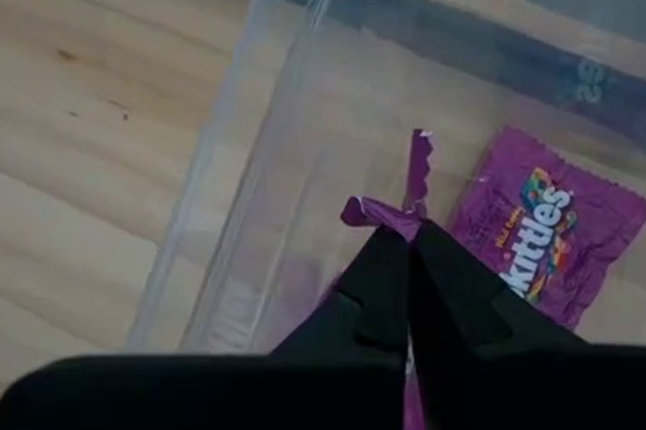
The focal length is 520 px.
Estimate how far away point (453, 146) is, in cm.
23.9
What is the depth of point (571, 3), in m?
0.229
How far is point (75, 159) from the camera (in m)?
0.254
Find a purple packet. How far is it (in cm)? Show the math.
Location: (549, 221)
Opposite edges: (475, 179), (608, 264)
Span in the image = sqrt((608 - 475)^2 + (264 - 179)^2) = 158 px
Real span ≈ 6.7 cm
Distance from the camera = focal length * real span / span in the image = 520 * 6.7 / 158 = 22.1 cm
